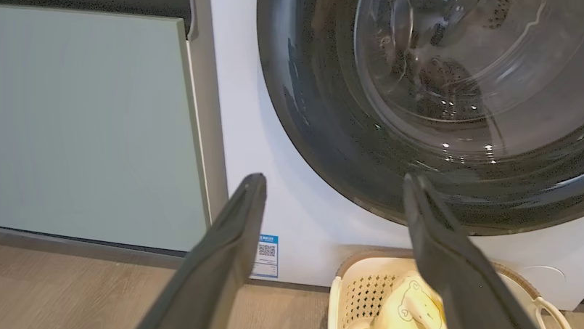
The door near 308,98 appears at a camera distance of 38.5 cm.
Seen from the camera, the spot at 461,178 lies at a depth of 42.1 cm.
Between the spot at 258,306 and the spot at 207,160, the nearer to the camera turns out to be the spot at 207,160.
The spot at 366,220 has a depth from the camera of 52.5 cm.
